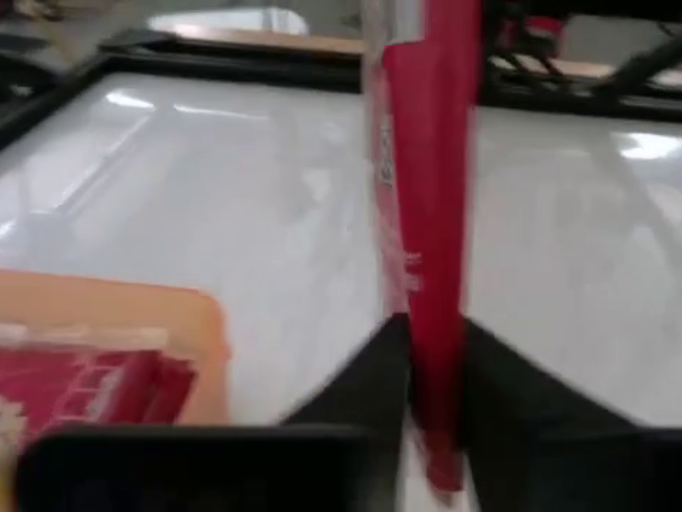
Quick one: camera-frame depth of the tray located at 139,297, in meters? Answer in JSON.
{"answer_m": 0.173}
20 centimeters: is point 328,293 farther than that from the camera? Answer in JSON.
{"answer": true}
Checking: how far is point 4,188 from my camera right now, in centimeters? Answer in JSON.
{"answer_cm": 33.9}
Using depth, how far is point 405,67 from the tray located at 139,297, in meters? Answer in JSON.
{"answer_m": 0.134}
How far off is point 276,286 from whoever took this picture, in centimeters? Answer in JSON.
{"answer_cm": 26.6}
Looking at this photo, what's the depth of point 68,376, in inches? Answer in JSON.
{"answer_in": 6.3}
